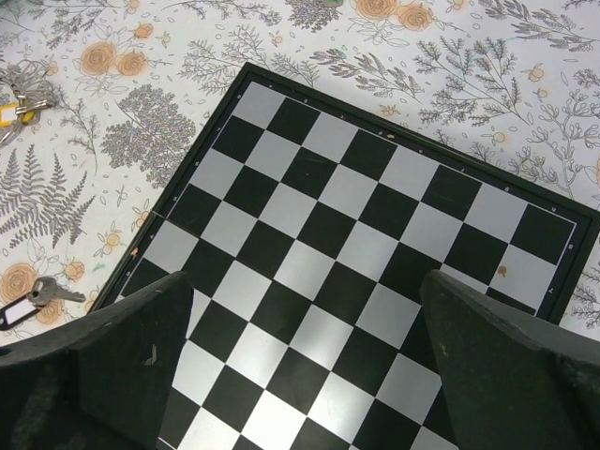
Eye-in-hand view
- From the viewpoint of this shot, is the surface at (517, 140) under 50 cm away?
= Yes
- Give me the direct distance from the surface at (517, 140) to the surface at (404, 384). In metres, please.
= 0.218
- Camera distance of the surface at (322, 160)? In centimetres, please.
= 33.2
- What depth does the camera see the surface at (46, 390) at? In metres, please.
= 0.069
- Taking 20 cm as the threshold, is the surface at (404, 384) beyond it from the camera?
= Yes
